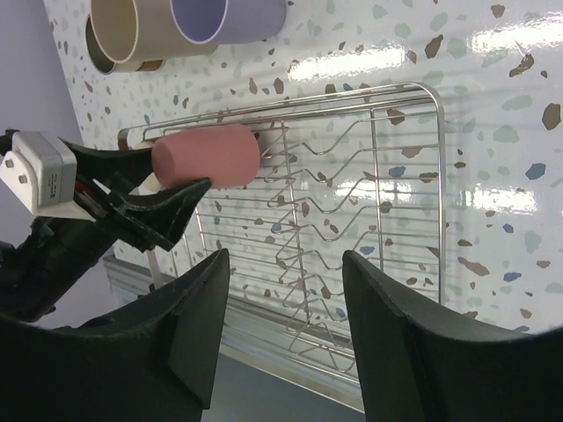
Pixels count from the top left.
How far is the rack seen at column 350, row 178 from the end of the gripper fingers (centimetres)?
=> 26.6 centimeters
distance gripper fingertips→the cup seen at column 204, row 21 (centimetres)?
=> 31.1 centimeters
